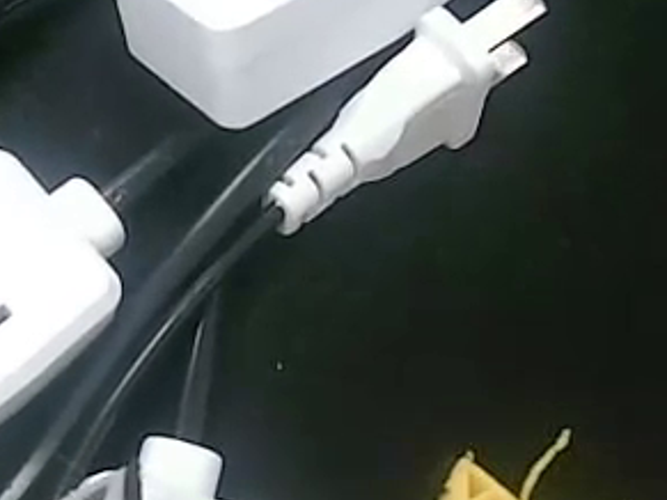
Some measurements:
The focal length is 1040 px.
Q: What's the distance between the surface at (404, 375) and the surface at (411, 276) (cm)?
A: 1.7cm.
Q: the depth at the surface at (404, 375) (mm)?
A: 167mm.
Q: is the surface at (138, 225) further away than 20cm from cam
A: No.
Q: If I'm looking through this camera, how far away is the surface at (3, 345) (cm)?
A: 12.9cm.
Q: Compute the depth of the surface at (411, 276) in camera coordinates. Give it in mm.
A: 173mm.
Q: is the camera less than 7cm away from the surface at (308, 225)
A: No.
